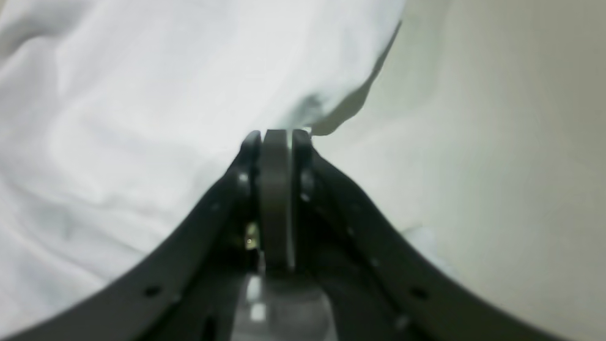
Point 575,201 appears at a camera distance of 12 cm.
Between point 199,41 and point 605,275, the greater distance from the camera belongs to point 199,41.
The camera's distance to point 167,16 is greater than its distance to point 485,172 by 3 cm.
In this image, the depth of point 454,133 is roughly 13 cm.
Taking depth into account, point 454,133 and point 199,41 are 12 cm apart.
